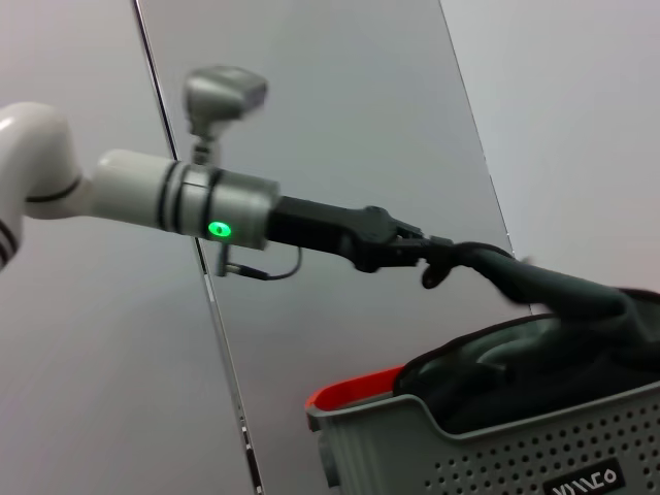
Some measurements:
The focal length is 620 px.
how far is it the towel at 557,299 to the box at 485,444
13.0 cm
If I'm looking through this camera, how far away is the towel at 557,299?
49.3 cm
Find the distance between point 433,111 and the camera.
85.4 cm
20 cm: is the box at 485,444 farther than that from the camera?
yes
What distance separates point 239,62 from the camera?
80.9 cm
